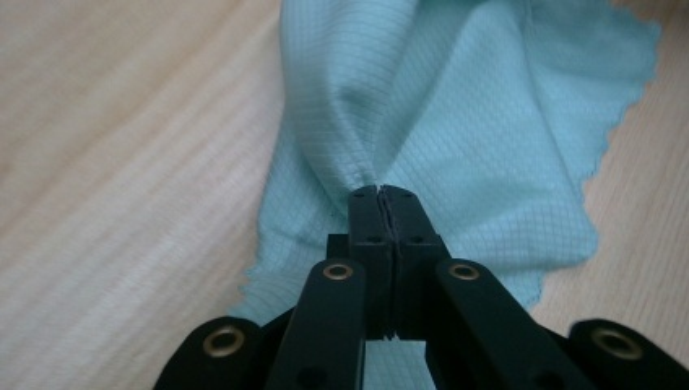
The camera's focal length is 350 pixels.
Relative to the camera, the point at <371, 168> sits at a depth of 0.104 m.
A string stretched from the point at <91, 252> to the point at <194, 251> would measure 0.033 m.
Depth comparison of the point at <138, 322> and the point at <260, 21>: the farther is the point at <260, 21>.
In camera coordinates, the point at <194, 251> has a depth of 0.117 m.
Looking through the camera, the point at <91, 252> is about 0.114 m away.
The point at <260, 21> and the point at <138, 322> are 0.122 m apart.
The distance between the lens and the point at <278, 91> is 0.138 m.
